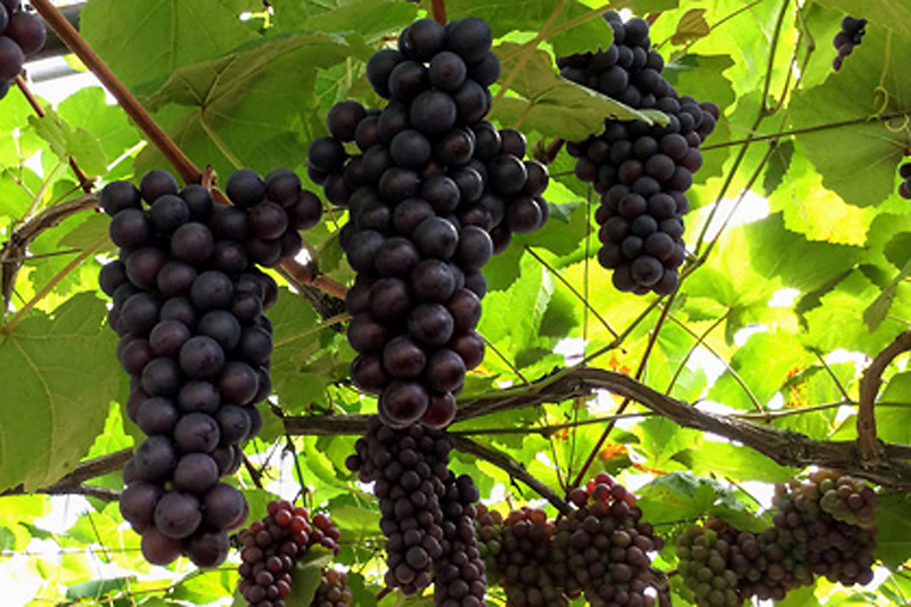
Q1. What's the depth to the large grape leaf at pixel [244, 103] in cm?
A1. about 77 centimetres

